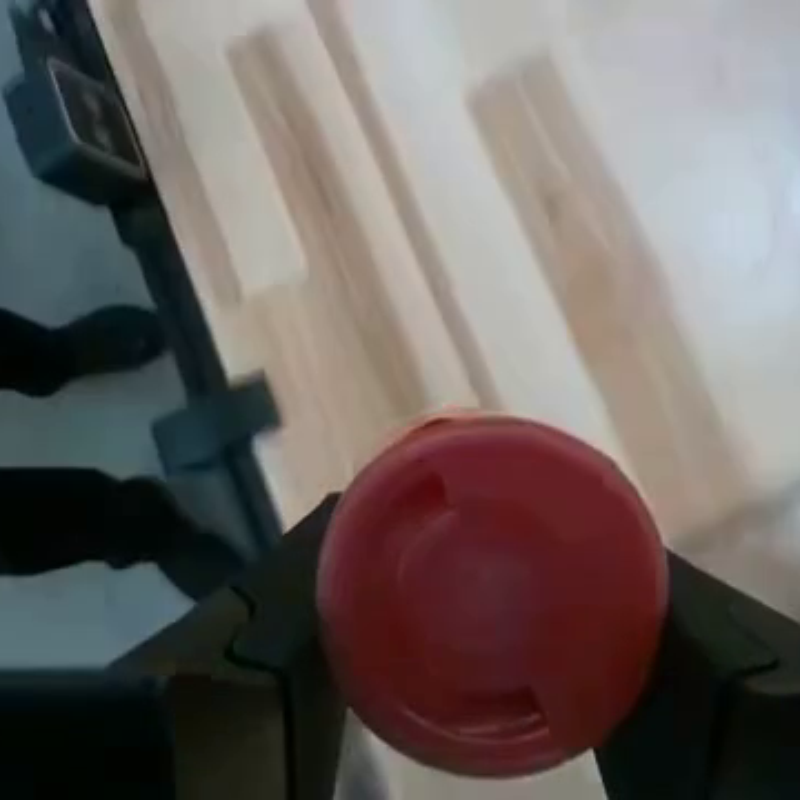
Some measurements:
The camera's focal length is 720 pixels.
From the hand camera's perspective, the red cap seen at (490, 512) is offset from the gripper centerline by 2 centimetres up.
The small bottle seen at (490, 590) sits 7 centimetres from the camera.
